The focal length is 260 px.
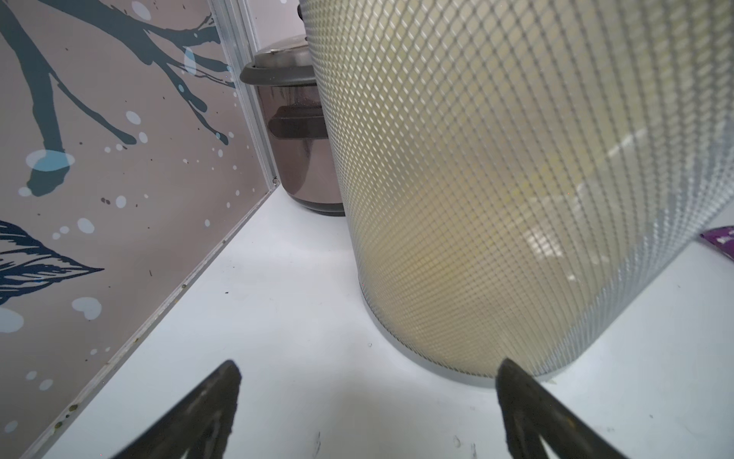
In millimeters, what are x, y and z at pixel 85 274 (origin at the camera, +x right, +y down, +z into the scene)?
(-280, 41, 254)

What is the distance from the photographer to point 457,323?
149 mm

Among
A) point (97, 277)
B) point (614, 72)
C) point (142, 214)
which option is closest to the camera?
point (614, 72)

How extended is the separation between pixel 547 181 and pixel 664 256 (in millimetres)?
71

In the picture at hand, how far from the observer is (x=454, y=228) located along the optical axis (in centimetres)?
11.1

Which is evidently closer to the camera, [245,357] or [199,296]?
[245,357]

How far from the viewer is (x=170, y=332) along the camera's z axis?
24.6cm

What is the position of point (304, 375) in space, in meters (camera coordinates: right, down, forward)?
(-0.050, 0.108, 0.207)

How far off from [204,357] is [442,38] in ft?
0.889

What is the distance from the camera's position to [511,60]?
0.226 feet

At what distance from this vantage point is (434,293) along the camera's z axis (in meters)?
0.142

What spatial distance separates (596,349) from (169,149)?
1.599ft

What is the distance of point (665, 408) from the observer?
0.567ft

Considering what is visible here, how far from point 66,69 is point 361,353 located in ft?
1.173

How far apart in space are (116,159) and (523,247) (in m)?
0.381

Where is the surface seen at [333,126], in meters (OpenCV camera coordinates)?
(-0.018, -0.051, 0.135)

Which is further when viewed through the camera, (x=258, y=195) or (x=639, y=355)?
(x=258, y=195)

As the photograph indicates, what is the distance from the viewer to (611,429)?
16.7 cm

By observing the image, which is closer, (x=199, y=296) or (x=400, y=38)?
(x=400, y=38)

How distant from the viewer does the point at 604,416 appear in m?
0.172

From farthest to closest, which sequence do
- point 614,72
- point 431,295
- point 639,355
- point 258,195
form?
point 258,195 > point 639,355 > point 431,295 > point 614,72

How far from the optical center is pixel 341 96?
0.375 feet

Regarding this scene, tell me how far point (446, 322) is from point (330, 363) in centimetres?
11.0
